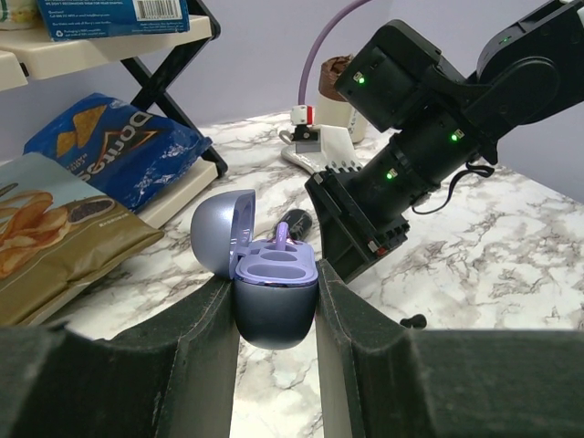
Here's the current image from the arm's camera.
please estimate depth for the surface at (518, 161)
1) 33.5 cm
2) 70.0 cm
2)
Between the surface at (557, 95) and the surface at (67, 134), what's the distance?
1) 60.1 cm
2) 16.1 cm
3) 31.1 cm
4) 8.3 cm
1)
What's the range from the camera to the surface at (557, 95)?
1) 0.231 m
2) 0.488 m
1)
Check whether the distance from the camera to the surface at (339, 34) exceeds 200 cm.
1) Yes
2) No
2)
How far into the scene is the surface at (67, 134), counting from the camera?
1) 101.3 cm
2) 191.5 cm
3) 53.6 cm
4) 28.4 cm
3)
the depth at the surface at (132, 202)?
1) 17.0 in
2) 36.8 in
1)
